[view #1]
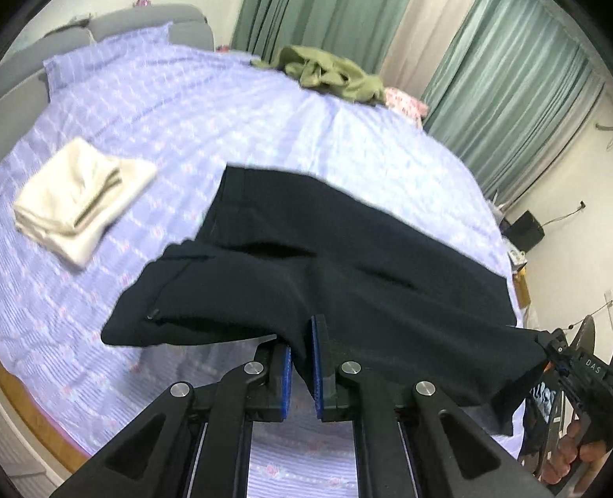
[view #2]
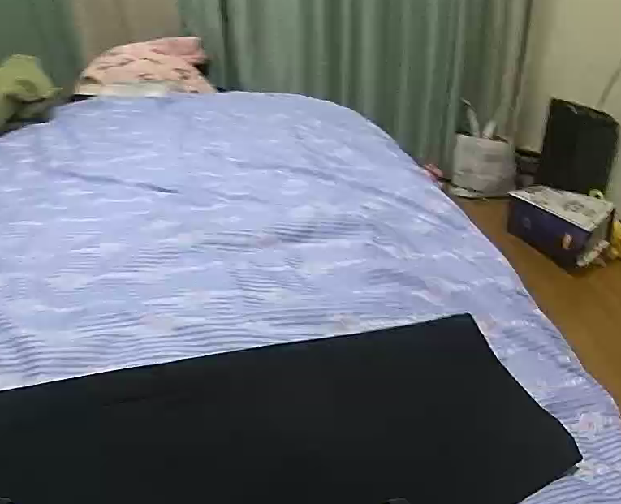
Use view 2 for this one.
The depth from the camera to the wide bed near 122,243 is twenty-one inches.
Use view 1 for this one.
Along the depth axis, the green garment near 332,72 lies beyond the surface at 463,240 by twelve inches.
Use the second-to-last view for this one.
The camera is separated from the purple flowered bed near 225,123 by twenty-two inches.
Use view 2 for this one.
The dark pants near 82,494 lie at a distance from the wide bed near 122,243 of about thirteen inches.
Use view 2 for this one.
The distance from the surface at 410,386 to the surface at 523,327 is eight inches.
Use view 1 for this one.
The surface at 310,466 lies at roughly nine inches from the camera.
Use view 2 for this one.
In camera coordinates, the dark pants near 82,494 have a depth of ten inches.
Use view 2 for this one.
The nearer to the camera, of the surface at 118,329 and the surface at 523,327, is the surface at 118,329.
